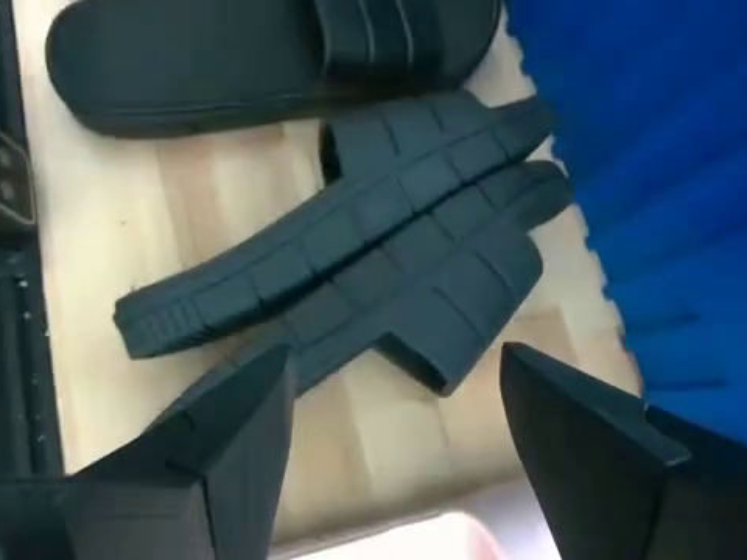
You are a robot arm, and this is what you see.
Operator: Horizontal alignment with the black slide seen at (168, 67) requires moving which way, left or right?
Robot: left
Operator: What's the along-axis gap between the gripper tips and the black slide seen at (168, 67)? Roughly is fine. Spell it out.
Robot: twenty centimetres
